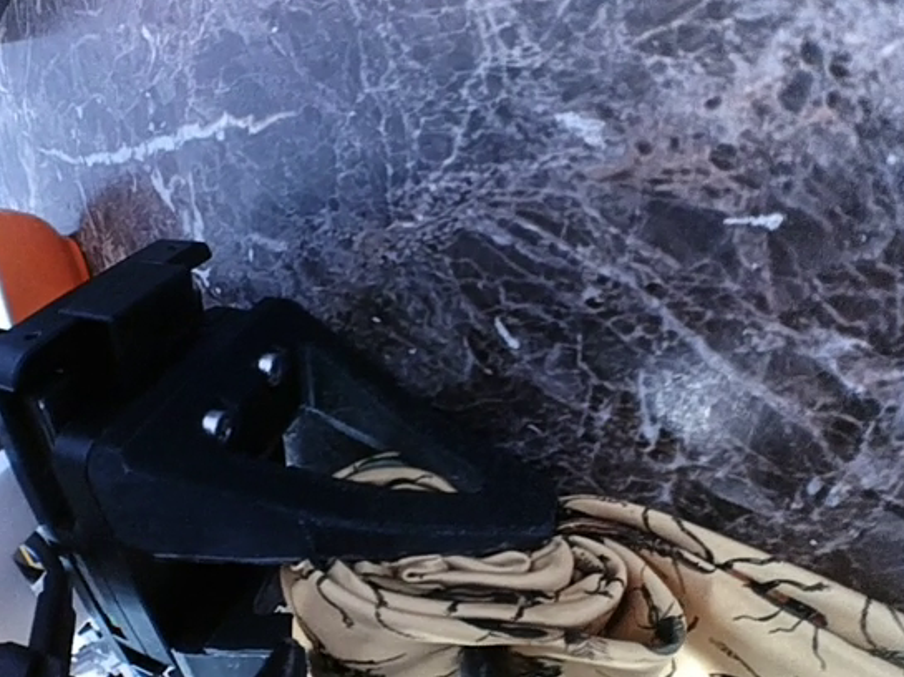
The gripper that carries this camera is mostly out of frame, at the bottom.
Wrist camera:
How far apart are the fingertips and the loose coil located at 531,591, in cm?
It's 3.0 cm.
